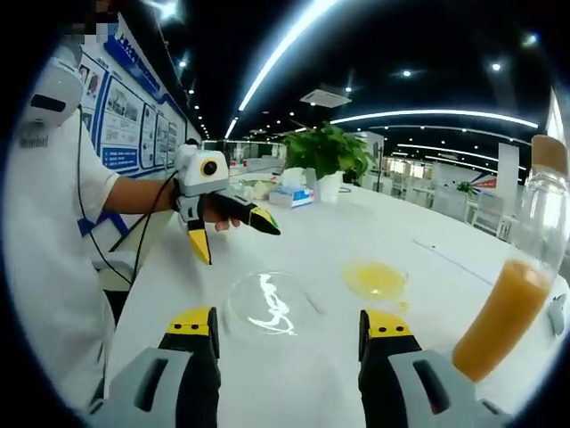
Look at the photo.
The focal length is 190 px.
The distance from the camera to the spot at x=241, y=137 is 549.8 cm.
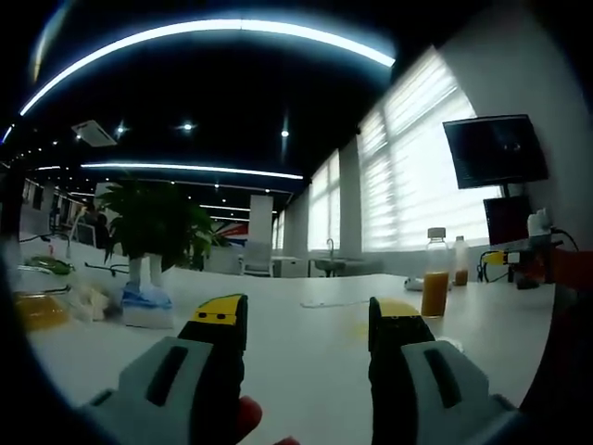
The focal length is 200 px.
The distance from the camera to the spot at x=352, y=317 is 50.5 cm.
